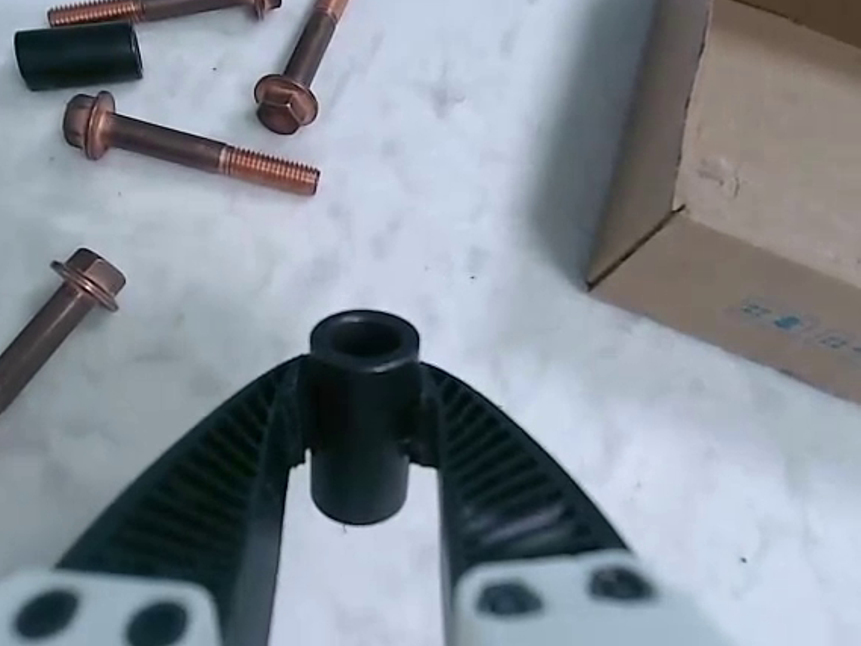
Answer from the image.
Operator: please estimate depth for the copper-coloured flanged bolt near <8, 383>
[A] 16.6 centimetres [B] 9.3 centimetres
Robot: [A]
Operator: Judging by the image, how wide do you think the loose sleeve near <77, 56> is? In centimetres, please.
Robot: 1.7 centimetres
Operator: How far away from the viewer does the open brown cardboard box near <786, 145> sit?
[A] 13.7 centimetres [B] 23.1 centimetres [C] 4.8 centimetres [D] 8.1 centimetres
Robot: [B]
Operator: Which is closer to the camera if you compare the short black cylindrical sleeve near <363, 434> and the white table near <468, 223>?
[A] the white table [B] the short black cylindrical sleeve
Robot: [B]
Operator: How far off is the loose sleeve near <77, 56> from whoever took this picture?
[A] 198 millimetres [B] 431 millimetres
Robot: [A]
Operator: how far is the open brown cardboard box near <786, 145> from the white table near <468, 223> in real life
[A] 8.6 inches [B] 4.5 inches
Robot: [B]
